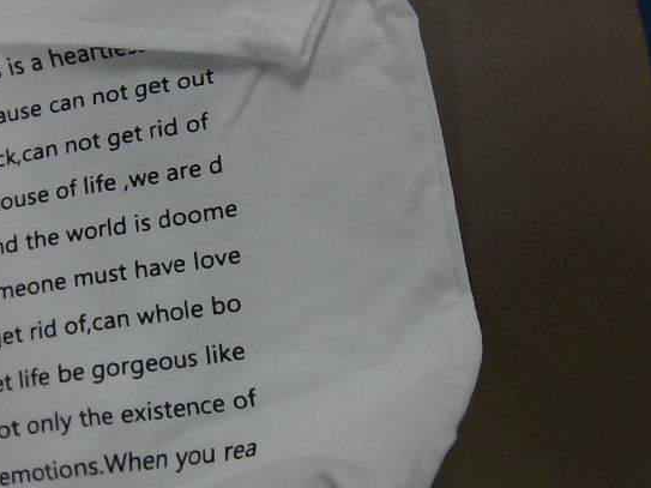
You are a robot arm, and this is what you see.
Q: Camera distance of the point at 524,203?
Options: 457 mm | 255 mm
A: 255 mm
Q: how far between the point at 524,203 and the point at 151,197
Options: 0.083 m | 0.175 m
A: 0.175 m
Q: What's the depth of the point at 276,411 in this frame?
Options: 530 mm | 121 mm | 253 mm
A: 253 mm
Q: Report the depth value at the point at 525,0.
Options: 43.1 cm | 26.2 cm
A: 26.2 cm
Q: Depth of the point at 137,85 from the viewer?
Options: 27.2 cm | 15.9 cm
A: 27.2 cm
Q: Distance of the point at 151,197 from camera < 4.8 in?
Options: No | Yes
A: No
